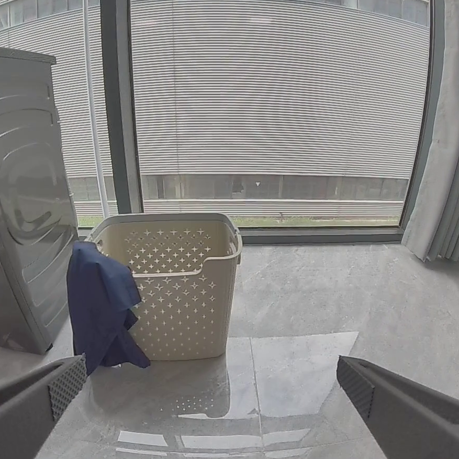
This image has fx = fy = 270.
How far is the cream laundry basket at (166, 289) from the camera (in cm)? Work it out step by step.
True span ≈ 41.8 cm
Edge pixels: (164, 213), (168, 359)
Span in the image = √((168 - 164)² + (359 - 213)²) = 146 px
Distance from the camera = focal length · true span / span in the image = 270 · 41.8 / 146 = 77.3 cm
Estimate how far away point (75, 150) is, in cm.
119.7
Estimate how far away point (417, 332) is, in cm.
74.4
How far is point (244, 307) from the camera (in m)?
0.926
